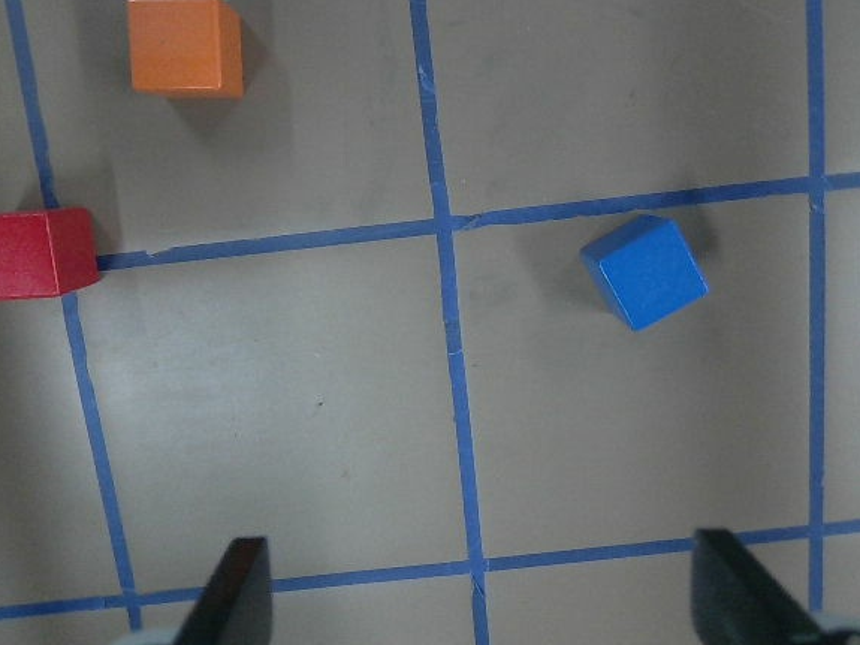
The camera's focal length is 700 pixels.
**Question:** Check the distance from my fingertips to the red block. (Unit: cm) Reply in plain English.
**Answer:** The gap is 34.0 cm.

